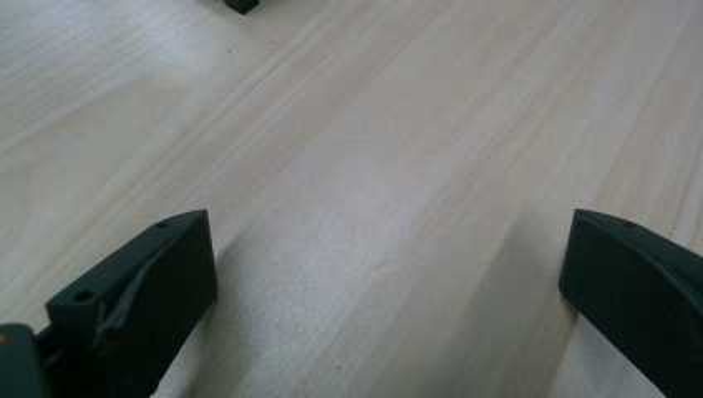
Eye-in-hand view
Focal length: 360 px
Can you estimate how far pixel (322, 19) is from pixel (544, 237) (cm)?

Best guess: 15.4cm.

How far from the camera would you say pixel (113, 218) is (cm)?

It's 14.1cm away.

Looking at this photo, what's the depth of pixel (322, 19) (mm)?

About 193mm.

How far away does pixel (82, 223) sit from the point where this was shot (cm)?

It's 14.0cm away.

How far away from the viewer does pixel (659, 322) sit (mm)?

69mm.

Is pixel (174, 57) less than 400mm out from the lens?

yes

